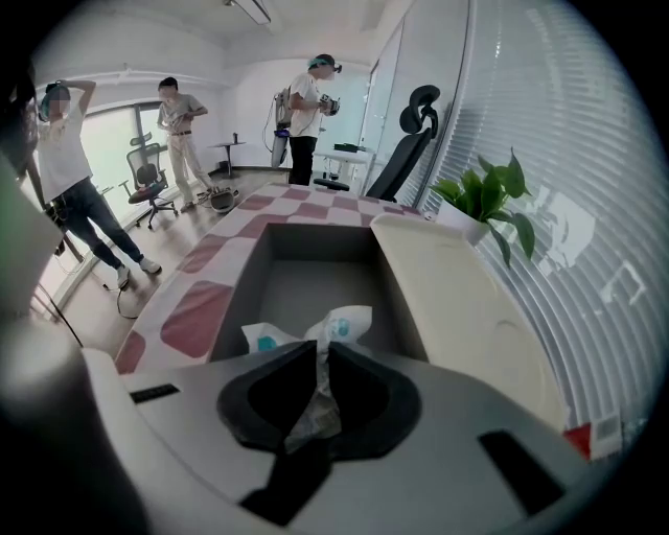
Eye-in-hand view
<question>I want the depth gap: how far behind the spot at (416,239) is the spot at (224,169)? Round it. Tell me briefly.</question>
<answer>About 122 in further away.</answer>
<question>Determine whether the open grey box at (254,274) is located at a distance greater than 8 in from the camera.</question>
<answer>No</answer>
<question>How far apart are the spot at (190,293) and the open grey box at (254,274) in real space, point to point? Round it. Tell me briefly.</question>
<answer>~4 in</answer>
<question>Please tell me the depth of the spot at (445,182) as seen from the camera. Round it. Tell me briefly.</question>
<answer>8 in.</answer>
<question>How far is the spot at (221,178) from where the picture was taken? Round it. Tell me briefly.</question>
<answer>Close to 114 in.</answer>
